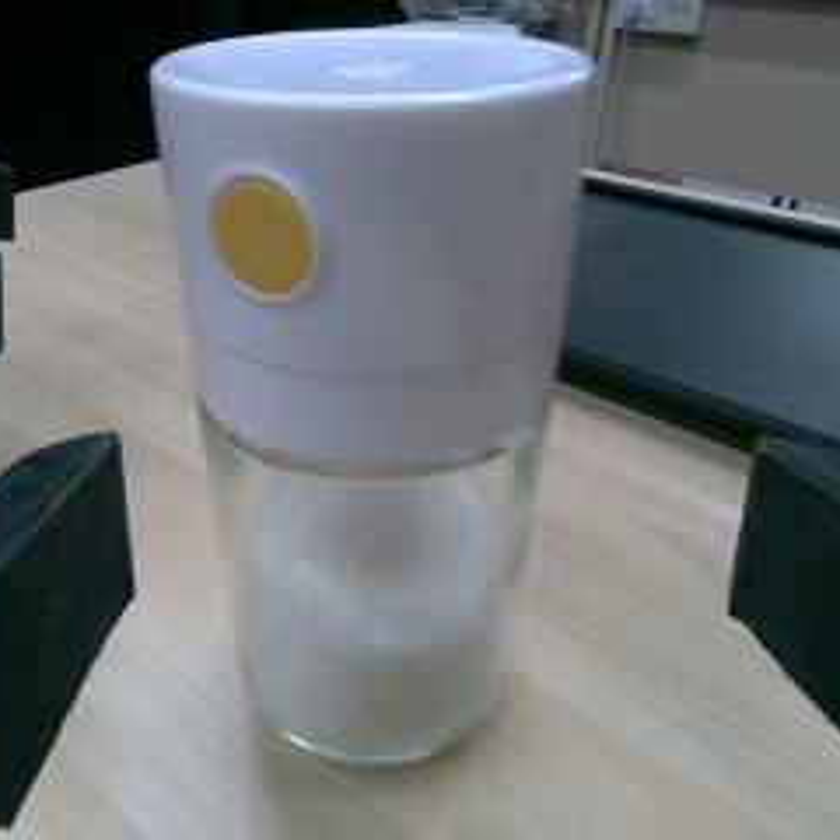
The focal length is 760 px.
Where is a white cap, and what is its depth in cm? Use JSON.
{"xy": [372, 148], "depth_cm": 8.3}
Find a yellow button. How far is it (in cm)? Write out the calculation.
Pixel: (260, 225)
Edges: (218, 194), (302, 278)
Size in the image = √((302 − 218)² + (278 − 194)²) = 119 px
True size ≈ 1.4 cm
Depth = focal length × true size ÷ size in the image = 760 × 1.4 ÷ 119 = 8.9 cm
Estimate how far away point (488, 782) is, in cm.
15.3
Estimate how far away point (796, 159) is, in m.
1.459
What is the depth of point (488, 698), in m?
0.152
